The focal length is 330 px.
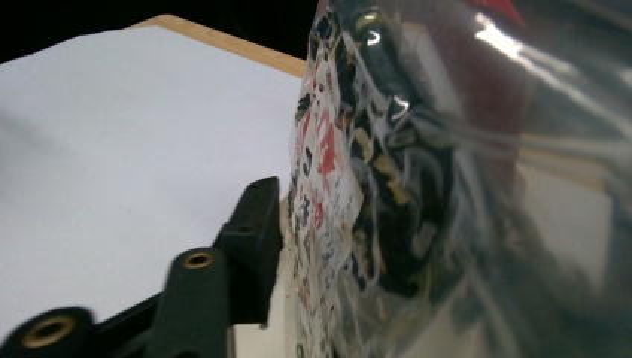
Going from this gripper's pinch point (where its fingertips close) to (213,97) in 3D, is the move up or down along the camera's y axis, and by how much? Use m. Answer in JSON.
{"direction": "up", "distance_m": 0.114}

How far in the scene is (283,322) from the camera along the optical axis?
230mm

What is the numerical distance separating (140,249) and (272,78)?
0.29 m

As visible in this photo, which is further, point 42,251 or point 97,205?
point 97,205

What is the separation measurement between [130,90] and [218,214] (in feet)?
0.87

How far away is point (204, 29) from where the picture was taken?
1.979 feet

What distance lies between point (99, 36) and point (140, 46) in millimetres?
96

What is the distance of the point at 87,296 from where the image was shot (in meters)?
0.25

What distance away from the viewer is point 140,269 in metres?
0.26

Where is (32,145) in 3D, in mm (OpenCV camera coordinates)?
(-321, -38, 364)

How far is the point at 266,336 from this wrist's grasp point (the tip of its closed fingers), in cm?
15.8

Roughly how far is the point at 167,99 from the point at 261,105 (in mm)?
127

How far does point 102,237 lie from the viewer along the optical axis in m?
0.28

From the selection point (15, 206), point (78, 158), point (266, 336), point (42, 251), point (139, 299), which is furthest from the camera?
point (78, 158)

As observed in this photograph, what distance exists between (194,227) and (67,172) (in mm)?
165

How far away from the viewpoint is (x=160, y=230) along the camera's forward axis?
28.7 cm

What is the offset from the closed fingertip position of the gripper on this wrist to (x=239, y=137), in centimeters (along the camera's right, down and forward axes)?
(-9.7, -5.4, 26.1)

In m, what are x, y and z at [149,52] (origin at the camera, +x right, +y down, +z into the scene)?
(-0.265, -0.201, 0.515)

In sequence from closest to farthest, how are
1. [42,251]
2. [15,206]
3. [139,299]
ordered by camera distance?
1. [139,299]
2. [42,251]
3. [15,206]

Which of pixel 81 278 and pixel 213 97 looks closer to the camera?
pixel 81 278

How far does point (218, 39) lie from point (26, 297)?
0.46m

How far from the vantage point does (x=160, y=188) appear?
1.052ft

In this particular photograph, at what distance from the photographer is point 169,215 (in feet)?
0.98

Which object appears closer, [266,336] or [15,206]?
[266,336]

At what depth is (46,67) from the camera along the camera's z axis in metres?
0.48

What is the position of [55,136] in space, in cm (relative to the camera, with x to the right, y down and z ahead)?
(-30.3, -4.9, 37.5)
